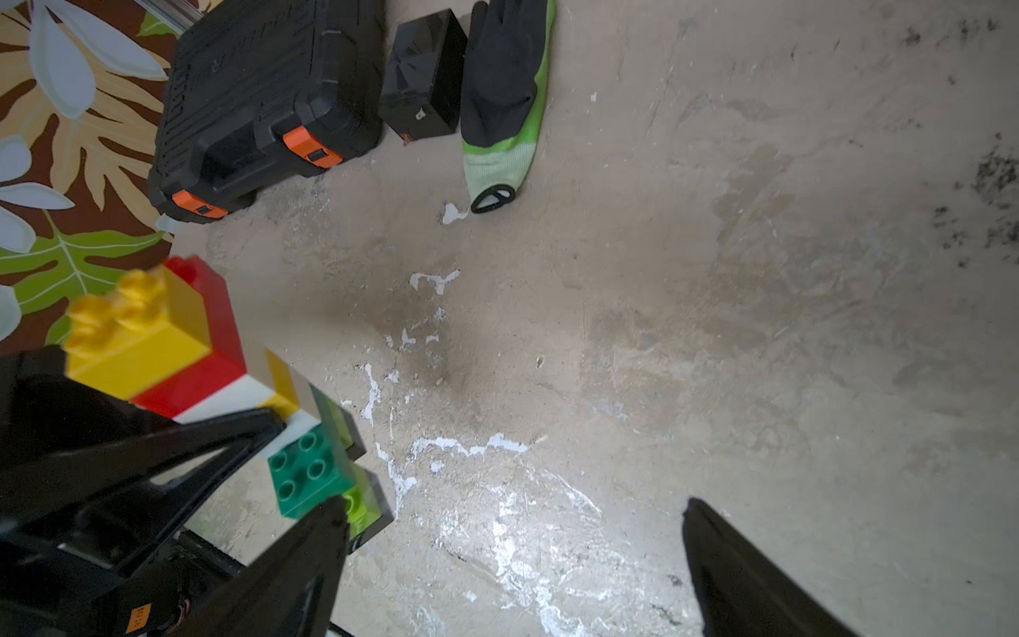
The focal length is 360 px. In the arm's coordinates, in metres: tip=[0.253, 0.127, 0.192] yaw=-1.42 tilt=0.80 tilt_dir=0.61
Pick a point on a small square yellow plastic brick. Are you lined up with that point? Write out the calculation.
Small square yellow plastic brick: at (139, 330)
Spot straight below the gripper: (616, 450)
Offset right in the image ≈ -0.119 m
Offset up in the image ≈ 0.050 m
Image right, in the arm's axes = (cos(yaw), sin(yaw)) = (cos(-1.42), sin(-1.42)) = (0.150, -0.989)
Image up, in the arm's axes = (-sin(yaw), cos(yaw)) = (0.989, 0.150)
Move = offset right × image right + offset up × image up = -0.119 × (0.150, -0.989) + 0.050 × (0.989, 0.150) = (0.032, 0.125) m
Target = tip + move = (0.253, 0.127) + (0.032, 0.125) = (0.285, 0.252) m
Distance to move = √(0.032² + 0.125²) = 0.129 m
Lined up (within 0.02 m)? 0.129 ≥ 0.02, so no
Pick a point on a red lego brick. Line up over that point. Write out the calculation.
Red lego brick: at (167, 399)
Spot straight below the gripper: (616, 450)
Offset right in the image ≈ -0.133 m
Offset up in the image ≈ 0.029 m
Image right, in the arm's axes = (cos(yaw), sin(yaw)) = (cos(-1.42), sin(-1.42)) = (0.150, -0.989)
Image up, in the arm's axes = (-sin(yaw), cos(yaw)) = (0.989, 0.150)
Move = offset right × image right + offset up × image up = -0.133 × (0.150, -0.989) + 0.029 × (0.989, 0.150) = (0.009, 0.136) m
Target = tip + move = (0.253, 0.127) + (0.009, 0.136) = (0.262, 0.263) m
Distance to move = √(0.009² + 0.136²) = 0.136 m
Lined up before moving (within 0.02 m)? 0.136 ≥ 0.02, so no
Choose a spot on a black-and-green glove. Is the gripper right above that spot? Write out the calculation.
Black-and-green glove: at (511, 27)
Spot straight below the gripper: (616, 450)
Offset right in the image ≈ -0.070 m
Offset up in the image ≈ 0.362 m
Image right, in the arm's axes = (cos(yaw), sin(yaw)) = (cos(-1.42), sin(-1.42)) = (0.150, -0.989)
Image up, in the arm's axes = (-sin(yaw), cos(yaw)) = (0.989, 0.150)
Move = offset right × image right + offset up × image up = -0.070 × (0.150, -0.989) + 0.362 × (0.989, 0.150) = (0.348, 0.124) m
Target = tip + move = (0.253, 0.127) + (0.348, 0.124) = (0.601, 0.251) m
Distance to move = √(0.348² + 0.124²) = 0.369 m
Lined up (within 0.02 m)? 0.369 ≥ 0.02, so no
